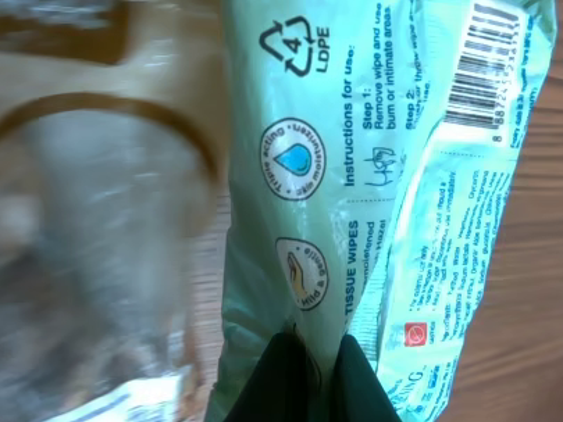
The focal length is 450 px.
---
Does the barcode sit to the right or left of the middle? Right
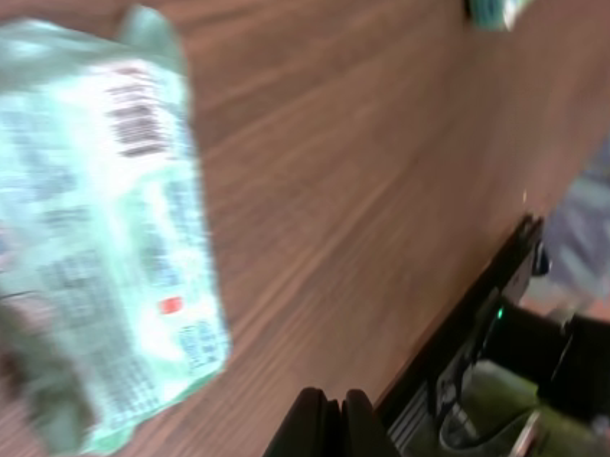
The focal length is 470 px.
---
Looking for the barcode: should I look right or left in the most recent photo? Left
